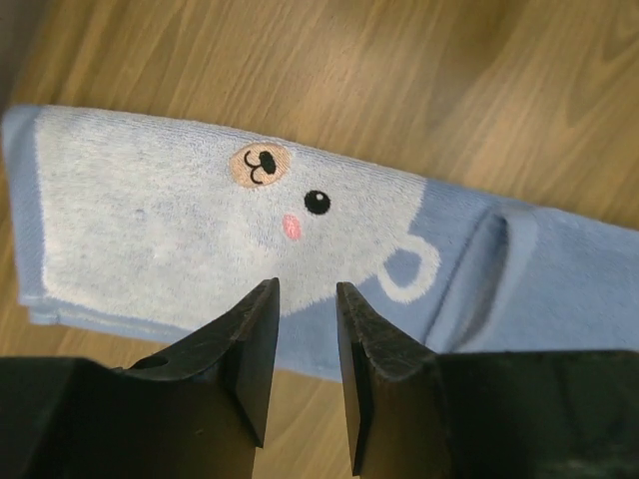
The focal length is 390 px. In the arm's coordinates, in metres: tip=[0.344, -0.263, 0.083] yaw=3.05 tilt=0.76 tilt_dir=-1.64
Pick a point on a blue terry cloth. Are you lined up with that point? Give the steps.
Blue terry cloth: pixel (152, 220)
Going straight down, the gripper lands at: (315, 259)
Offset right in the picture ≈ -0.089 m
Offset up in the picture ≈ 0.023 m
Picture right, in the arm's axes = (cos(yaw), sin(yaw)) = (cos(3.05), sin(3.05)) = (-0.996, 0.091)
Picture up, in the arm's axes = (-sin(yaw), cos(yaw)) = (-0.091, -0.996)
Move = offset right * picture right + offset up * picture up = -0.089 * (-0.996, 0.091) + 0.023 * (-0.091, -0.996) = (0.087, -0.031) m
New position = tip + move = (0.344, -0.263) + (0.087, -0.031) = (0.431, -0.294) m
Length of the move = sqrt(0.087^2 + (-0.031)^2) = 0.092 m
Lined up (within 0.02 m)? 0.092 >= 0.02, so no
